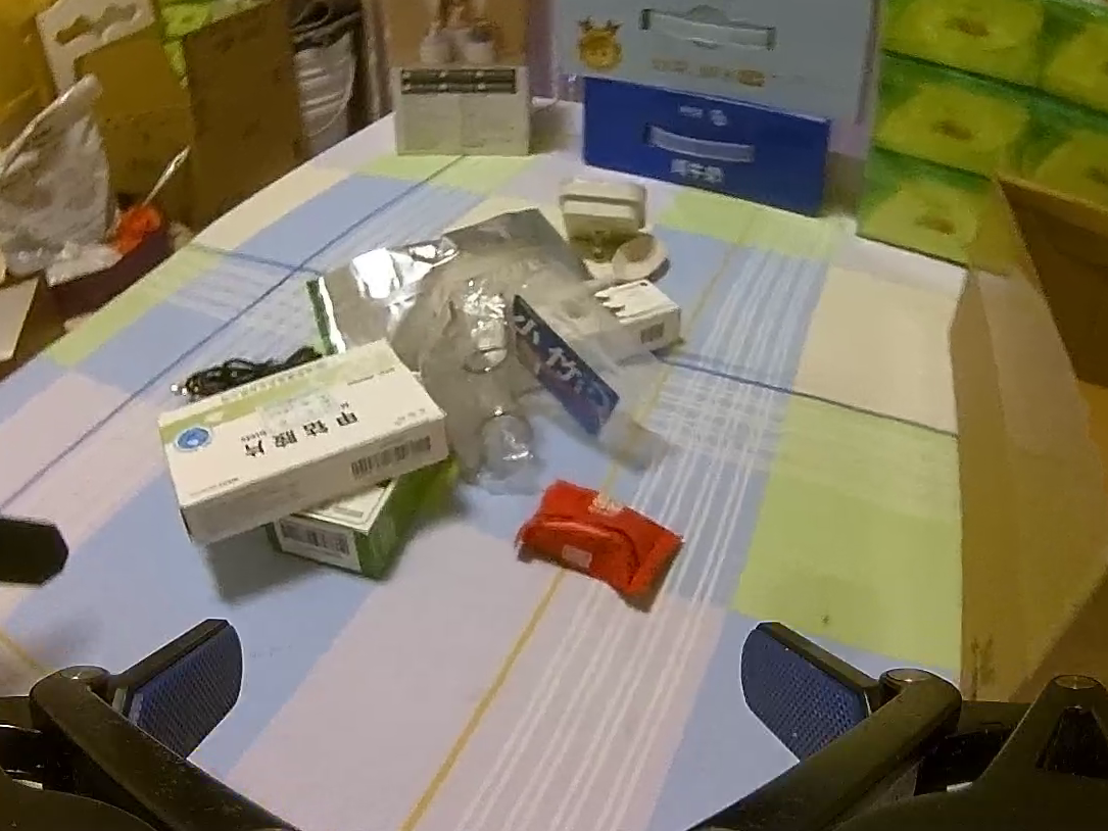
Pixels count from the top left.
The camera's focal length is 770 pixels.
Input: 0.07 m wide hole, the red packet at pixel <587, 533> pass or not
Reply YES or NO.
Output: YES
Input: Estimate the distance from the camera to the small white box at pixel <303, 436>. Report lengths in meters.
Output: In camera coordinates, the small white box at pixel <303, 436> has a depth of 0.313 m.
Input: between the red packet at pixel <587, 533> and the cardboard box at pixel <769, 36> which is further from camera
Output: Of the red packet at pixel <587, 533> and the cardboard box at pixel <769, 36>, the more distant from the viewpoint is the cardboard box.
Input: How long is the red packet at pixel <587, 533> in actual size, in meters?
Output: The true length of the red packet at pixel <587, 533>, not its pixel size, is 0.060 m.
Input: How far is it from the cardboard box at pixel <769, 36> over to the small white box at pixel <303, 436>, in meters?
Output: Measured in 3D, the distance from the cardboard box at pixel <769, 36> to the small white box at pixel <303, 436> is 0.480 m.
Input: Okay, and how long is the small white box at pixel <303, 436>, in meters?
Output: The object referred to as the small white box at pixel <303, 436> is roughly 0.115 m long.
